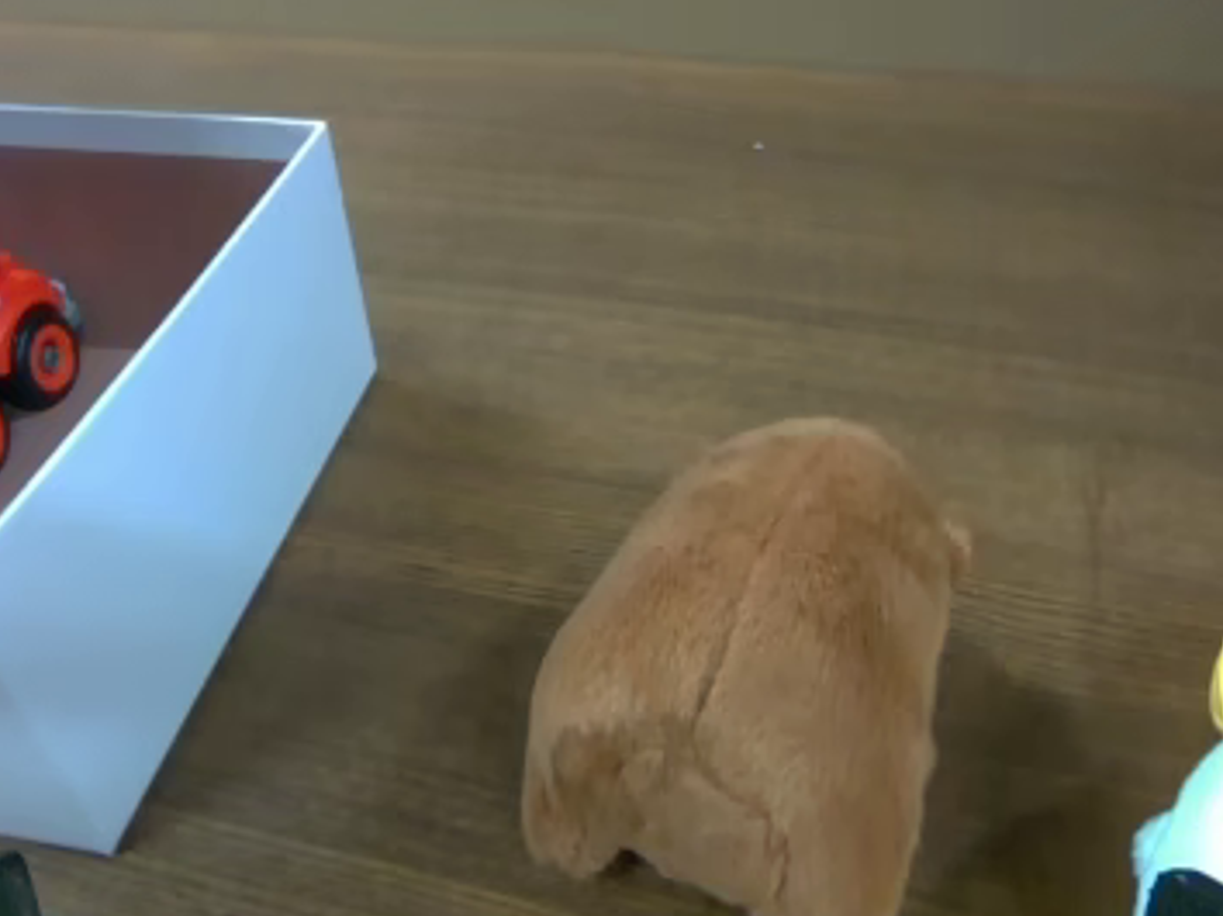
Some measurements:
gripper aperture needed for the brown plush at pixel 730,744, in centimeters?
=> 7.0 cm.
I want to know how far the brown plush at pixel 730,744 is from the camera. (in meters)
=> 0.196 m.
